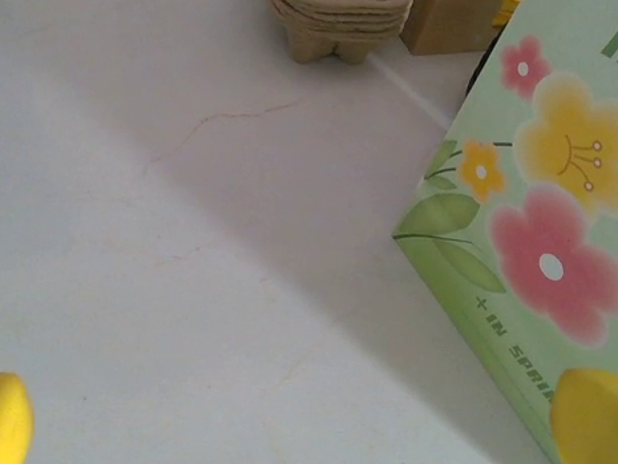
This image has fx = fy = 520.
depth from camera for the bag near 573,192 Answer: 20.2 centimeters
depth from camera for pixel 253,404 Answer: 26.0 centimeters
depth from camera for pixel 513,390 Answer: 28.1 centimeters
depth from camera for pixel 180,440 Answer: 24.5 centimeters
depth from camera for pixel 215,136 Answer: 35.1 centimeters
